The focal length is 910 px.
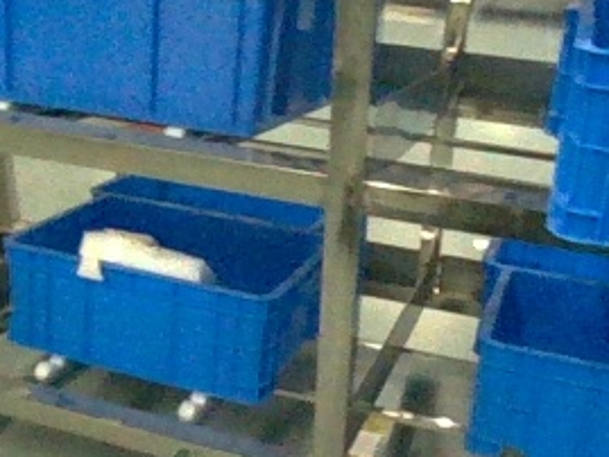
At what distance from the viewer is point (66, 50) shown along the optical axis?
41.28 inches

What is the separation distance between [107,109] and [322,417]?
1.451 ft

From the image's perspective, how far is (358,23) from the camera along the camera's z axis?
0.851 m

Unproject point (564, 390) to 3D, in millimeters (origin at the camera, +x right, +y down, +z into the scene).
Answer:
(314, 198, 1112)

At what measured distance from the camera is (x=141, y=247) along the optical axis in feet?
4.093

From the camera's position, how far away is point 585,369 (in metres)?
1.096

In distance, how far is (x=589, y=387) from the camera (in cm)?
110.0

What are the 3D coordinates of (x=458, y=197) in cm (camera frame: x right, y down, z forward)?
(14.9, -2.9, 90.4)

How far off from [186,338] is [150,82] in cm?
38.3

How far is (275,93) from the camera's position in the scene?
1041 mm

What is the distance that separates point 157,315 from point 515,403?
0.487 meters

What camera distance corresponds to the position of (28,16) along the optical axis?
104.9cm

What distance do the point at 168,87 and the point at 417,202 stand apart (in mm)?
314

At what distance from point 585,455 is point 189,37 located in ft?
2.285

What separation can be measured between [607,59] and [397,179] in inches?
10.84

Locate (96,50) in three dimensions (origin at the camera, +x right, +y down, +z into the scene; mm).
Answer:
(-239, -202, 1037)

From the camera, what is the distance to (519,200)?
90.1cm

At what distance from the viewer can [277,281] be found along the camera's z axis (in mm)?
1477
